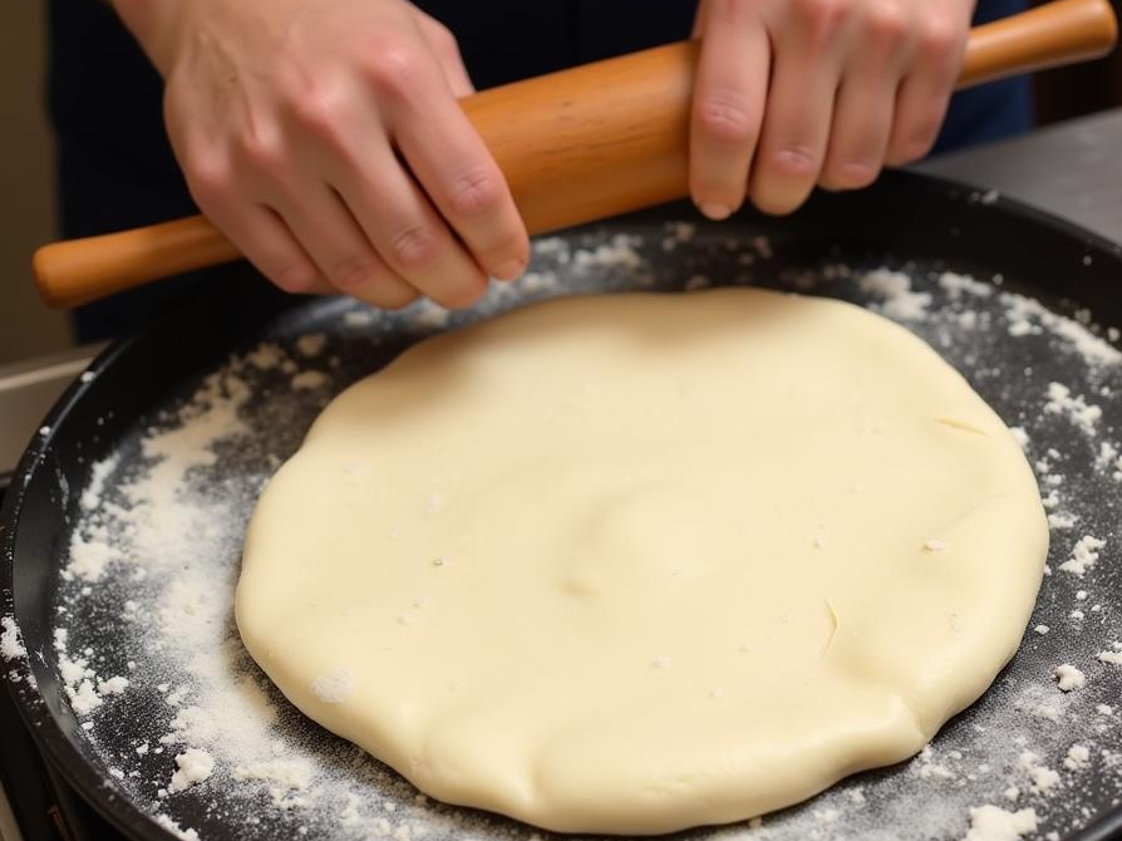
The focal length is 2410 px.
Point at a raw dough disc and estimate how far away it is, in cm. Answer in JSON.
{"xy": [648, 560], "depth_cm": 81.6}
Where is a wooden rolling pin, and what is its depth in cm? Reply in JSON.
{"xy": [572, 146], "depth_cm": 88.1}
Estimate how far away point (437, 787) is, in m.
0.758
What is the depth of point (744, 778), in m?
0.742
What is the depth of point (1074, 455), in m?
0.881
